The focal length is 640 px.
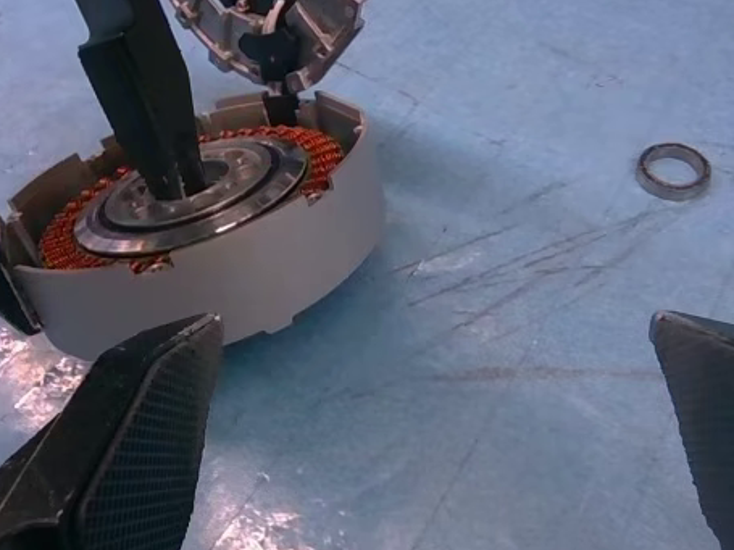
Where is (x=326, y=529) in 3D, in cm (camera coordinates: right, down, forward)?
(-0.9, 5.8, 14.6)

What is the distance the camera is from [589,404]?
0.154 m

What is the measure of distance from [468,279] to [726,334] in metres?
0.096

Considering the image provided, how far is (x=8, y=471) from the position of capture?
2.56 inches

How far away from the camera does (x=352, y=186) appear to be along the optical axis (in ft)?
0.500

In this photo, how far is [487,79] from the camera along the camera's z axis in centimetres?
22.9

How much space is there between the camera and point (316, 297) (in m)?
0.149

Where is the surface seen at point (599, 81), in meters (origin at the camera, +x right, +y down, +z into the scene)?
(0.081, -0.067, 0.221)

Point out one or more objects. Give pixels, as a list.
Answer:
- small dark ring [673, 170]

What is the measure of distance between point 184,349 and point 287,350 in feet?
0.282

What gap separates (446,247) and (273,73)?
6.9 centimetres

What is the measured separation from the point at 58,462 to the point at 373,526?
0.094 m

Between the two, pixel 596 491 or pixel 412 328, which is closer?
pixel 596 491

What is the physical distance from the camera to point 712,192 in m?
0.187

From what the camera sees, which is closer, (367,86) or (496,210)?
(496,210)

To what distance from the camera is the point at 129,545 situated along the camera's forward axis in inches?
2.72

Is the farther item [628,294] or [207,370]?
[628,294]

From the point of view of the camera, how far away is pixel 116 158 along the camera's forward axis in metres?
0.180
